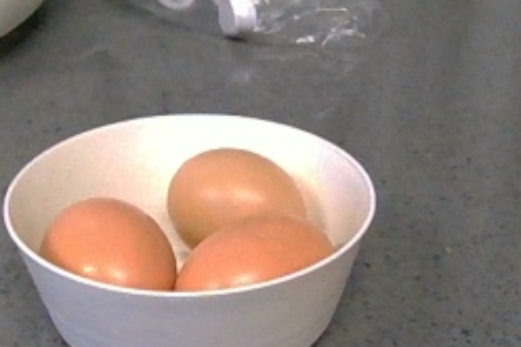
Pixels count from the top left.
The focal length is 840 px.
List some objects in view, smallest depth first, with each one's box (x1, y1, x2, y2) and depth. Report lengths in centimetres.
1. brown egg: [176, 215, 334, 292], 24.5 cm
2. brown egg: [40, 198, 176, 290], 25.2 cm
3. brown egg: [168, 147, 307, 246], 28.6 cm

